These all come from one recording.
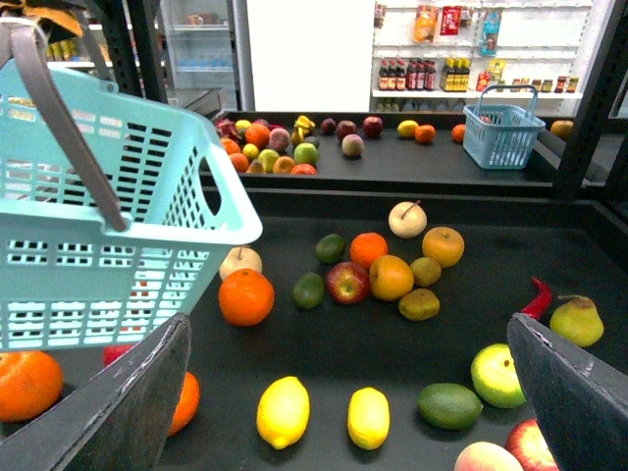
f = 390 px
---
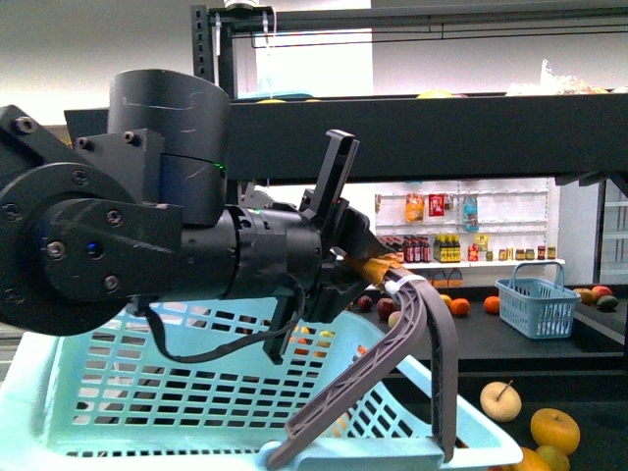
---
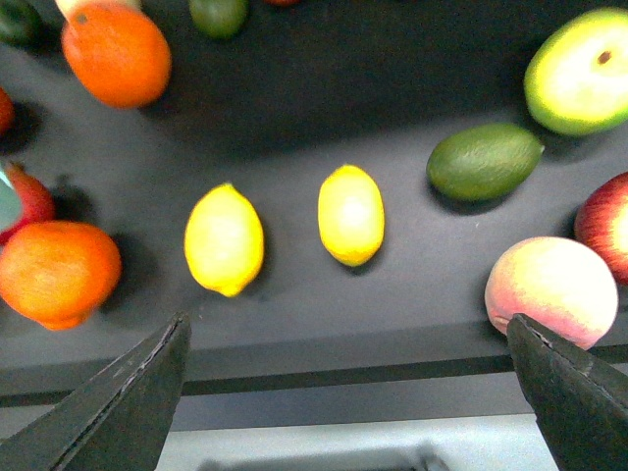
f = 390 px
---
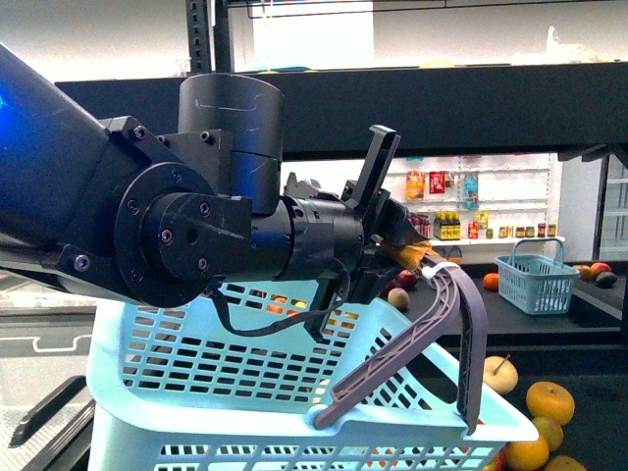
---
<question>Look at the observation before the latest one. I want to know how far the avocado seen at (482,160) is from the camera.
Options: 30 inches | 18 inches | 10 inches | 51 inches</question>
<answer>10 inches</answer>
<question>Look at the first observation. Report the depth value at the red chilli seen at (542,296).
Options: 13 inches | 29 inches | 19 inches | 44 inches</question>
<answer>29 inches</answer>
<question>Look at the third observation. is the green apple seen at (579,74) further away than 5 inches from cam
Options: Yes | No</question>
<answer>Yes</answer>
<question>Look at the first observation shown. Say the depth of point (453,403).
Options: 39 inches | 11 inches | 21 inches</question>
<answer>21 inches</answer>
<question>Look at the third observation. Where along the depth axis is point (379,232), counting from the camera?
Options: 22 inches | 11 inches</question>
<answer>11 inches</answer>
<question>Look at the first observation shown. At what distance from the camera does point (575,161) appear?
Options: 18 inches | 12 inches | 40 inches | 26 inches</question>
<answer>40 inches</answer>
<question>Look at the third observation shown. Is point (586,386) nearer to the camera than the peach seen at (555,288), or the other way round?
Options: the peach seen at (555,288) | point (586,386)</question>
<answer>point (586,386)</answer>
